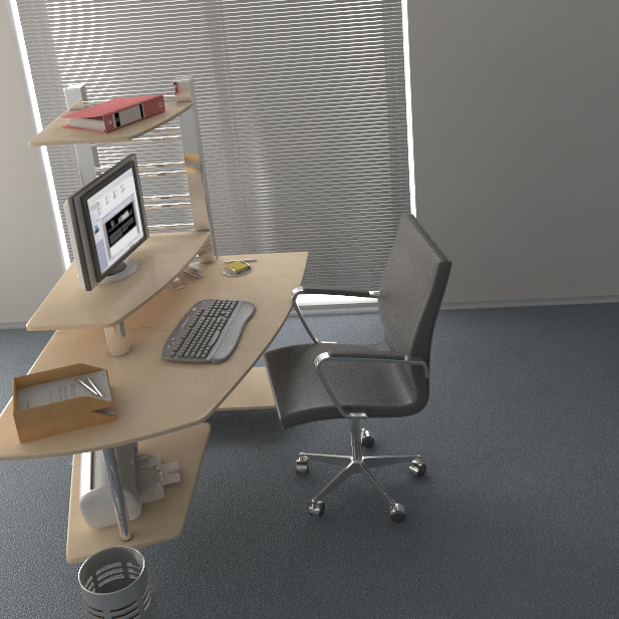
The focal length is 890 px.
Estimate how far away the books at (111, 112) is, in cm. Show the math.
Edges: (70, 126), (163, 95)
Real span ≈ 39.0 cm
Span in the image = sqrt((163 - 70)^2 + (126 - 95)^2) = 98 px
Depth = focal length * real span / span in the image = 890 * 39.0 / 98 = 354.2 cm
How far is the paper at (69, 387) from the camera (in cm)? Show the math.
Edges: (16, 394), (108, 384)
Real span ≈ 30.7 cm
Span in the image = sqrt((108 - 16)^2 + (394 - 384)^2) = 93 px
Depth = focal length * real span / span in the image = 890 * 30.7 / 93 = 293.8 cm
